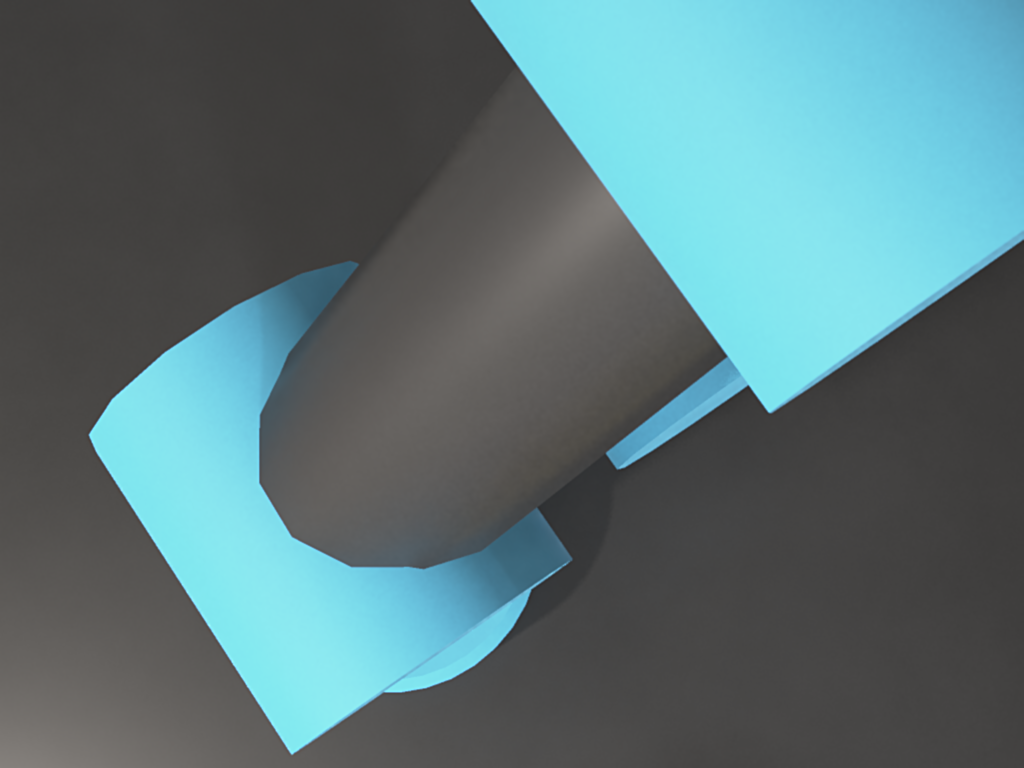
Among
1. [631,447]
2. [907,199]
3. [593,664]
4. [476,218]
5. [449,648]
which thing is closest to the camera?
[907,199]

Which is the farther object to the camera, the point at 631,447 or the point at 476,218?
the point at 631,447

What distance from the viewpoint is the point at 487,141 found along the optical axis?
0.720 feet

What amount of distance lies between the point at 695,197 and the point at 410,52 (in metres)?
0.368

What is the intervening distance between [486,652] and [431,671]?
0.74 inches

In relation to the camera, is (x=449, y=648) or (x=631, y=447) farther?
(x=449, y=648)

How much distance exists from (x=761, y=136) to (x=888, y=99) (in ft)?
0.050

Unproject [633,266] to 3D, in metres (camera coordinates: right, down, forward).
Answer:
(0.017, -0.017, 0.205)

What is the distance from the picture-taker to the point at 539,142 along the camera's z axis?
20.7cm

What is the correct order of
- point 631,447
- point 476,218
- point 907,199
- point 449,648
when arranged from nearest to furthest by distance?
point 907,199, point 476,218, point 631,447, point 449,648

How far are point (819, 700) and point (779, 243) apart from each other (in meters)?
0.350

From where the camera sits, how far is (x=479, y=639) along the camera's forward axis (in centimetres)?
46.1

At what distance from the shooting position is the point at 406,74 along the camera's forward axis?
527 millimetres

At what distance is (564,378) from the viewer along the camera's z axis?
226mm

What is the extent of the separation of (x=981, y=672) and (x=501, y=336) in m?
0.331

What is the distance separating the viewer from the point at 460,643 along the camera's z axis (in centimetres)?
46.1

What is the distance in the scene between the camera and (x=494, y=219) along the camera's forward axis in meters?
0.217

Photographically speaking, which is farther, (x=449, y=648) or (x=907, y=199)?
(x=449, y=648)

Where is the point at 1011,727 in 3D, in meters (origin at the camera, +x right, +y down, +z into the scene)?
(0.170, 0.117, 0.490)

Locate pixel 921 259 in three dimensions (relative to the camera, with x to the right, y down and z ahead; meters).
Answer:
(0.046, -0.014, 0.163)

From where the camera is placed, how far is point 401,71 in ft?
1.731

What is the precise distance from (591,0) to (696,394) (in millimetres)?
178

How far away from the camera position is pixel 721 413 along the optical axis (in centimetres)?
50.7
